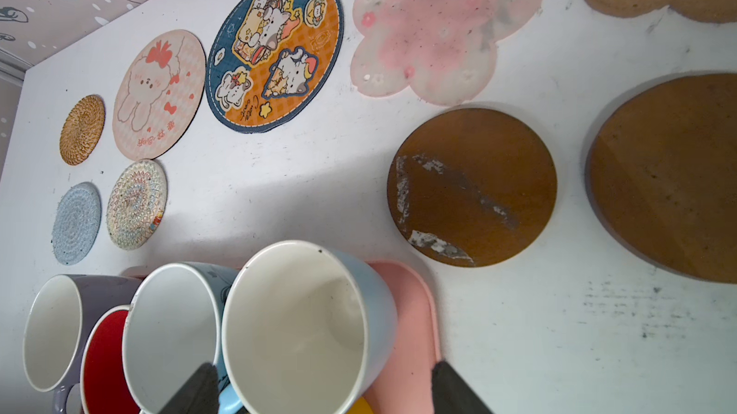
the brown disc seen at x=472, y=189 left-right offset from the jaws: right 104 millimeters
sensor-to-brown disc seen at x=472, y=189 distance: 221 millimeters
